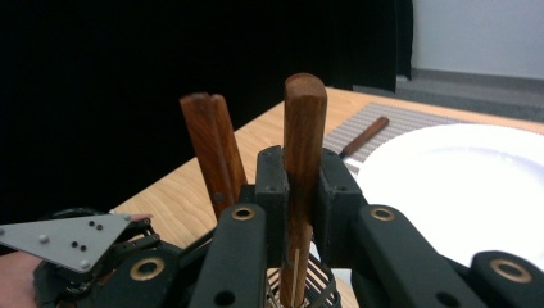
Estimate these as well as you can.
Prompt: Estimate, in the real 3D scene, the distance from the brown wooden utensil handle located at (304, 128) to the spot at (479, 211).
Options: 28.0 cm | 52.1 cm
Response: 28.0 cm

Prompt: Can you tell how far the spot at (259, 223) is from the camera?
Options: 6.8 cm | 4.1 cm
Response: 6.8 cm

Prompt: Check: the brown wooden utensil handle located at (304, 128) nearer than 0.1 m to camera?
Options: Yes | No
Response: Yes

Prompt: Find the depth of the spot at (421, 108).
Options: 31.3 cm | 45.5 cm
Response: 45.5 cm

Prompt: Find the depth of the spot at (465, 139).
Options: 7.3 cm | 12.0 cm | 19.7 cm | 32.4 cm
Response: 32.4 cm

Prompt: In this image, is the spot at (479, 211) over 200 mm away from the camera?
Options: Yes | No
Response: Yes

